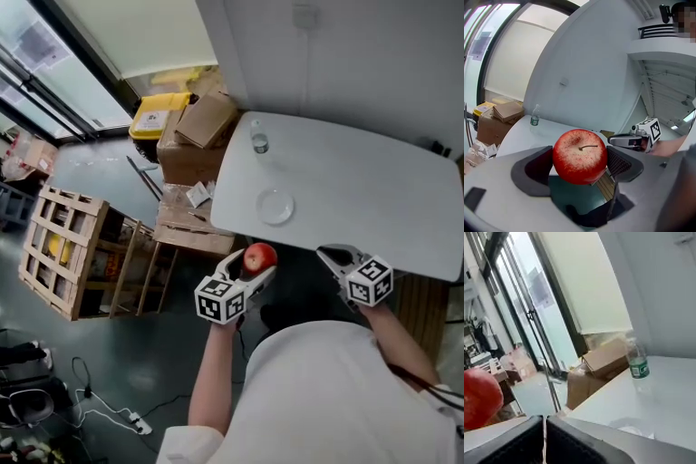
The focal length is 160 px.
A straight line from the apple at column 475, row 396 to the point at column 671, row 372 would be 67 centimeters long.
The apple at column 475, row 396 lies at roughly 16 centimeters from the camera.
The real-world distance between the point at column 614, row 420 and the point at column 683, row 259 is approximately 65 centimeters.
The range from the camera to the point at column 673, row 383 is 56 centimeters.
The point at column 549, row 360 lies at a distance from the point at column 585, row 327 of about 114 centimeters.
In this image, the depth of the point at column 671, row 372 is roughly 63 centimeters.
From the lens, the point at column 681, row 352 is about 75 centimeters away.
